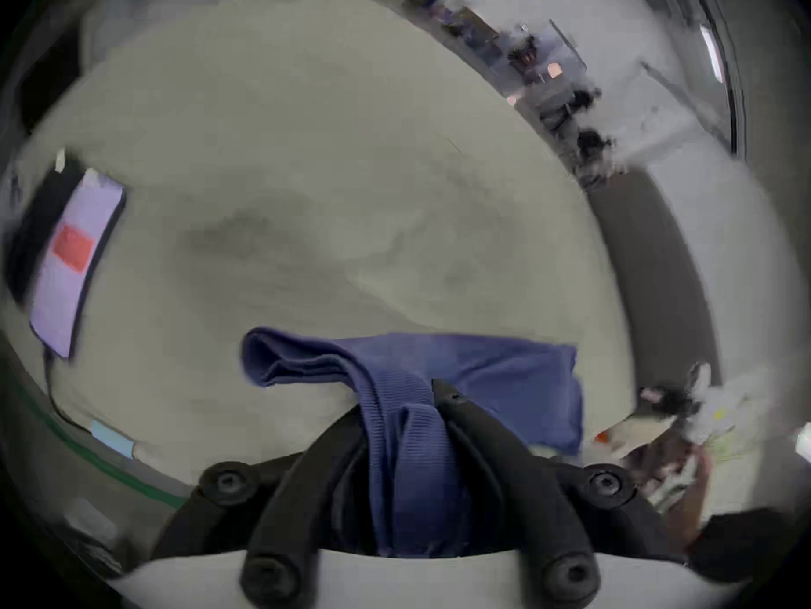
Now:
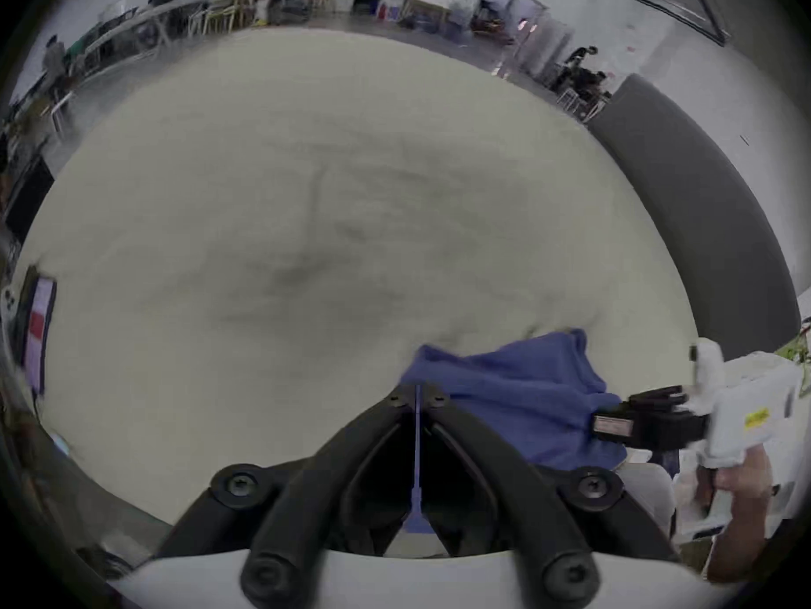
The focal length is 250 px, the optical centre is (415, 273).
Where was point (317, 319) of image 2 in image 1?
[493, 304]
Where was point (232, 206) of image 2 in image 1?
[430, 200]
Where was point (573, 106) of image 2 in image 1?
[571, 158]
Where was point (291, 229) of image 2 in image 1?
[472, 237]
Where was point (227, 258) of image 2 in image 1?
[439, 245]
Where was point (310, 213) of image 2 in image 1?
[479, 229]
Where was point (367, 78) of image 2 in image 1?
[472, 110]
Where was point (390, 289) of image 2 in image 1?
[518, 293]
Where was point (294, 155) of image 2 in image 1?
[457, 173]
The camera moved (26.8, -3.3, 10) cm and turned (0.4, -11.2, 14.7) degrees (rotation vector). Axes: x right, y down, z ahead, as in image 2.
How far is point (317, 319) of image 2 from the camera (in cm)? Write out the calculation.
Same point in image 1: (493, 304)
Lens distortion: small
Without the rotation = (493, 304) rotated by (-0.4, 11.2, -14.7) degrees = (557, 279)
Parallax in x = 557 − 317 = 240 px
Pixels from centre = 557 − 415 = 142 px
Depth = (focal length × move right − pixels from centre × move ahead) / parallax = (250 × 26.8 − 142 × 10) / 240 = (6700 − 1420) / 240 = 5280 / 240 = 22.0 cm
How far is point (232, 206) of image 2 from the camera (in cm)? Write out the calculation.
Same point in image 1: (430, 200)
Lens distortion: too large to triangulate
Depth by eye ≈ 22.9 cm
